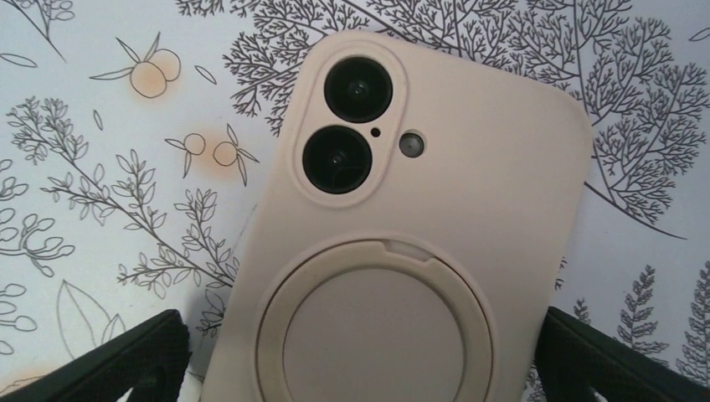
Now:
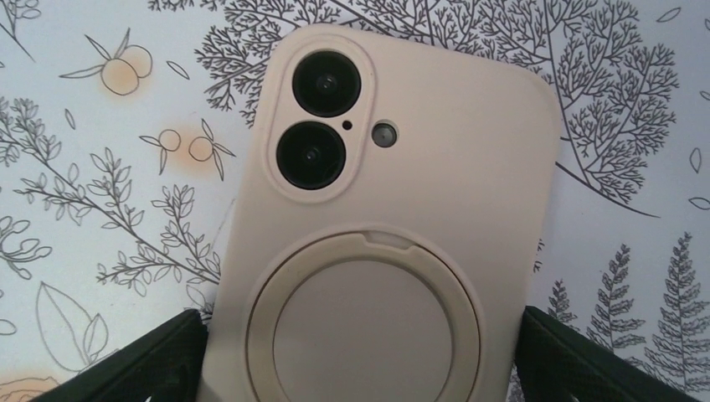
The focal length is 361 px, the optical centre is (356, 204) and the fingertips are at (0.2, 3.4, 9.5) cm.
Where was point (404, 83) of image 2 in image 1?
[434, 96]
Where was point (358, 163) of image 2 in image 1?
[384, 171]
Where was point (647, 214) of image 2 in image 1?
[674, 236]
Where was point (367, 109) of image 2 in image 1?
[397, 117]
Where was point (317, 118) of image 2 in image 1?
[346, 123]
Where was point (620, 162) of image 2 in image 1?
[647, 181]
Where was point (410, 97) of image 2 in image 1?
[439, 110]
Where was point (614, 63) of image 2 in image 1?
[644, 81]
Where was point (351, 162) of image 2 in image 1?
[376, 169]
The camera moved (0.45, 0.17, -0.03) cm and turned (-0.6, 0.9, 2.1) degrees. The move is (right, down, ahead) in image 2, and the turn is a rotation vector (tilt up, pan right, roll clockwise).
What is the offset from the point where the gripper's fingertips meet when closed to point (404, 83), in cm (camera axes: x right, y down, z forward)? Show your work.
Match in image 1: (434, 96)
Lens distortion: small
Without the rotation = (434, 96) rotated by (0.6, -0.9, -2.1) degrees = (424, 90)
Shift in x = 424 - 404 = 20 px
Pixels from centre = 424 - 356 = 68 px
Depth = (focal length × move right - pixels from centre × move ahead) / shift = (361 × 0.45 - 68 × (-0.03)) / 20 = (162.45 - (-2.04)) / 20 = 164.49 / 20 = 8.2 cm
Right of the camera = (x - centre x) × depth / focal length = (404 - 356) × 8.2 / 361 = 1.1 cm
Down from the camera = (y - centre y) × depth / focal length = (83 - 204) × 8.2 / 361 = -2.7 cm
From the fingertips = (right, down, depth) - fingertips = (1.1, -2.7, 8.2) - (0.2, 3.4, 9.5) = (0.9, -6.1, -1.3) cm
Between the fingers? no
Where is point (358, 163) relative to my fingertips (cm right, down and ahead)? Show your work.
Match in image 1: (384, 171)
Lens distortion: small
Without the rotation = (384, 171) rotated by (0.6, -0.9, -2.1) degrees = (377, 166)
Shift in x = 377 - 358 = 19 px
Pixels from centre = 377 - 356 = 21 px
Depth = (focal length × move right - pixels from centre × move ahead) / shift = (361 × 0.45 - 21 × (-0.03)) / 19 = (162.45 - (-0.63)) / 19 = 163.08 / 19 = 8.6 cm
Right of the camera = (x - centre x) × depth / focal length = (358 - 356) × 8.6 / 361 = 0.0 cm
Down from the camera = (y - centre y) × depth / focal length = (163 - 204) × 8.6 / 361 = -1.0 cm
From the fingertips = (right, down, depth) - fingertips = (0.0, -1.0, 8.6) - (0.2, 3.4, 9.5) = (-0.2, -4.4, -0.9) cm
Between the fingers? no
